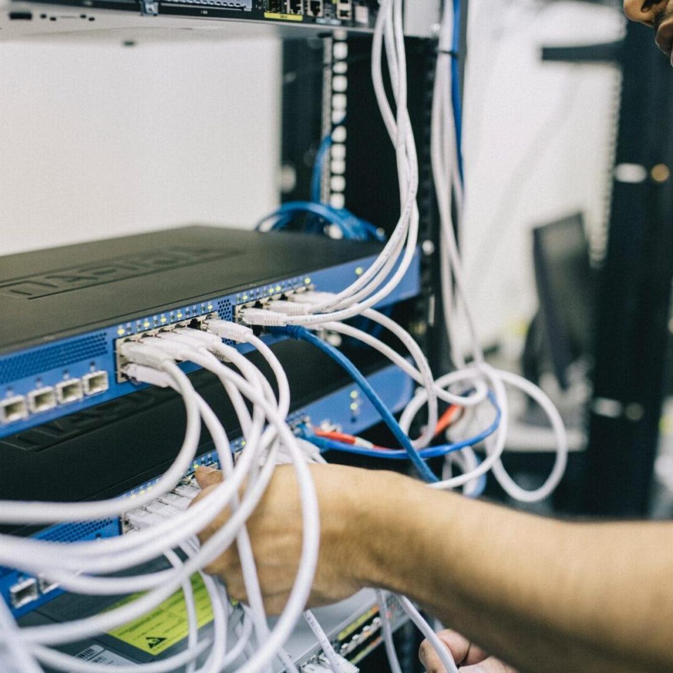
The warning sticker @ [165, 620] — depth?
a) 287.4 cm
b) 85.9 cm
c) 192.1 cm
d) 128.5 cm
b)

